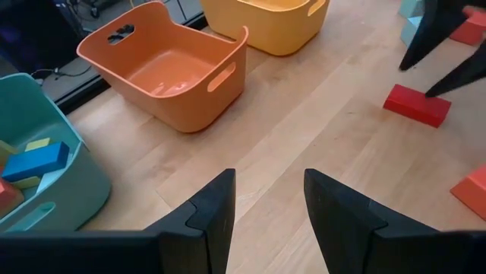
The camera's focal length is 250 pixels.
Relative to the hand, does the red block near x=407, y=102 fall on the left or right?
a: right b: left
a: right

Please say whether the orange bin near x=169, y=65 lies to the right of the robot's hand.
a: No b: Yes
a: No

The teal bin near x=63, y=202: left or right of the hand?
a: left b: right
a: left

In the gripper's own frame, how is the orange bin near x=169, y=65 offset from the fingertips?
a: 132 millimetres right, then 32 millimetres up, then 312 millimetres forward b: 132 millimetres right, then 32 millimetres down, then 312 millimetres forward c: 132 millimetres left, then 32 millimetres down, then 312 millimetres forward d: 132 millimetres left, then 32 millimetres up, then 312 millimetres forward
d: 132 millimetres left, then 32 millimetres up, then 312 millimetres forward

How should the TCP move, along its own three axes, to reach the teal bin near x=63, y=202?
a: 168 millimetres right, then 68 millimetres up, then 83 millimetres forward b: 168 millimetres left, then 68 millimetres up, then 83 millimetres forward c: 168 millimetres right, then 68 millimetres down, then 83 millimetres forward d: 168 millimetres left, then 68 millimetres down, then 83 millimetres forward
d: 168 millimetres left, then 68 millimetres down, then 83 millimetres forward

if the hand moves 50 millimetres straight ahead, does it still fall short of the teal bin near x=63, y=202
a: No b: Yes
b: Yes

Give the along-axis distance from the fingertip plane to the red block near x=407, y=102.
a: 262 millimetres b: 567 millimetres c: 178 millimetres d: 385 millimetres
c: 178 millimetres

